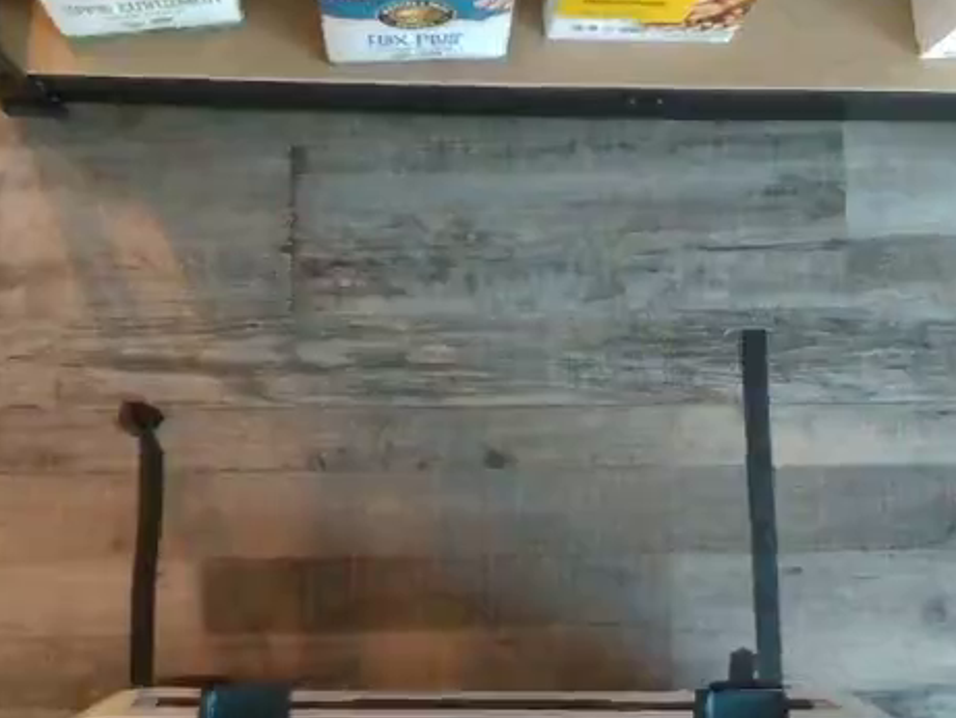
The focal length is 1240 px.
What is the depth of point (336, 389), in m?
0.944
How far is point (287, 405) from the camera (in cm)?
94.3
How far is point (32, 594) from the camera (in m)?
0.937
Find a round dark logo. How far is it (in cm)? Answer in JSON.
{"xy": [405, 13], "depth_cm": 80.1}
